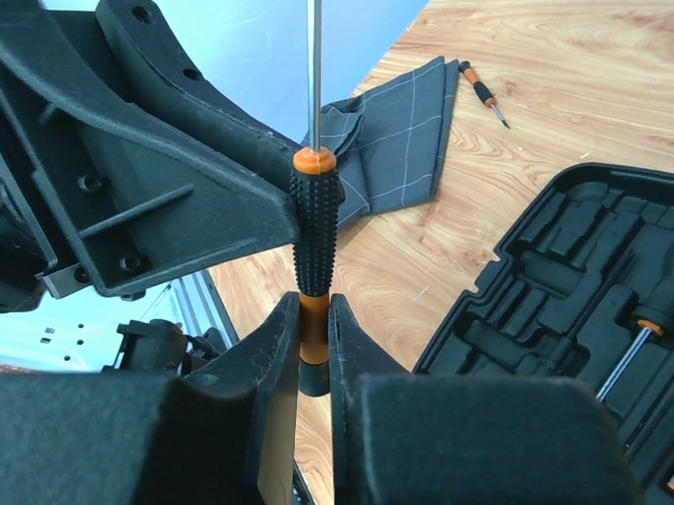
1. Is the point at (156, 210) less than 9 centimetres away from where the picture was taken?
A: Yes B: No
B
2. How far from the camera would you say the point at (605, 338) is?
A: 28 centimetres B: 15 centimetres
A
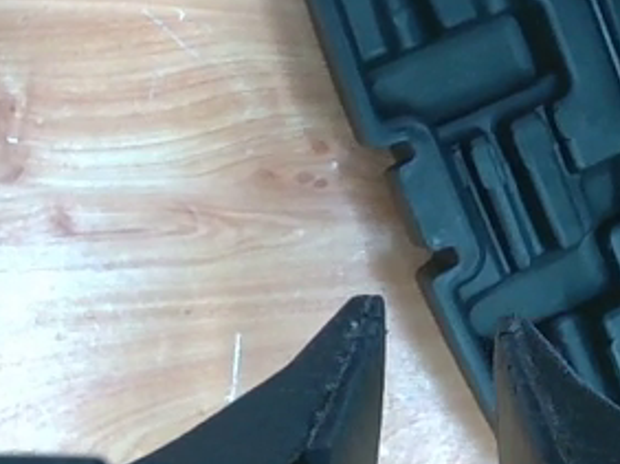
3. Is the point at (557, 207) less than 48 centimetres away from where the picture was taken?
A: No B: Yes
B
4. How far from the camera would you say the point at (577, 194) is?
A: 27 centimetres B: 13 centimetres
A
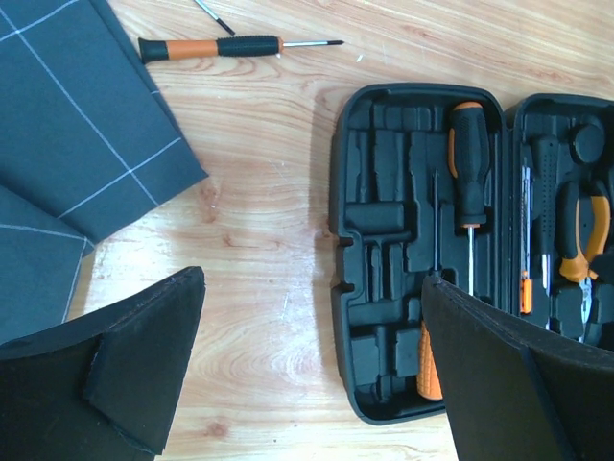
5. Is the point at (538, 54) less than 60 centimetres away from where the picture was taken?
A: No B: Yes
B
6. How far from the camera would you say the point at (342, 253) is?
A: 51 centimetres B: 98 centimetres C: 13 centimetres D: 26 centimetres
D
